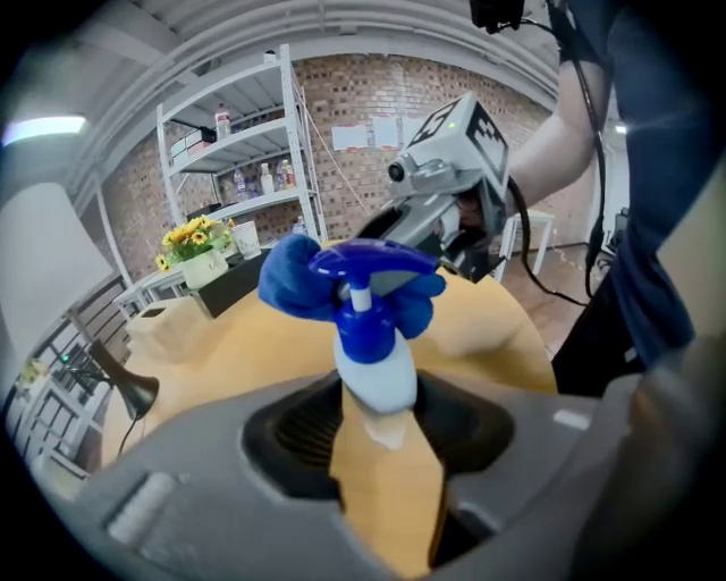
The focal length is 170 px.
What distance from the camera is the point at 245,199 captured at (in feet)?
2.85

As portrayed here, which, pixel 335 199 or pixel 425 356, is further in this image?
pixel 335 199

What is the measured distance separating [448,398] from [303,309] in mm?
87

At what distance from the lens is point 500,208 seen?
104 millimetres

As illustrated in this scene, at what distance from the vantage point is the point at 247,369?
204 millimetres

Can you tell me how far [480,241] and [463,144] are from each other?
0.07m

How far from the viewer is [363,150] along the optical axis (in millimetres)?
1242

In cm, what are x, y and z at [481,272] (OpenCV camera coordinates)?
(11.0, -1.5, 15.5)

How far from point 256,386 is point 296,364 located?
0.06m

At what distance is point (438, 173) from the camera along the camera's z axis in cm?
10.4

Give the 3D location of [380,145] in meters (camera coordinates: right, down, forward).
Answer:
(0.077, -1.243, 1.241)

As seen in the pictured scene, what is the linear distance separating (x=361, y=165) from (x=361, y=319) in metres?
1.64

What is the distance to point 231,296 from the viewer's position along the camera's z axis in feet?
1.17

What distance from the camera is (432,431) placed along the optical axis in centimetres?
6.9

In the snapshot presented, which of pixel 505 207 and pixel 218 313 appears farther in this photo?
pixel 218 313

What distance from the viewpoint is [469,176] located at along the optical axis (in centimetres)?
9.3

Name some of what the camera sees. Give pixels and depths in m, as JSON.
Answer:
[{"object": "soap dispenser", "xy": [376, 358], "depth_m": 0.077}]

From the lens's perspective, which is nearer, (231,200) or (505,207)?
(505,207)
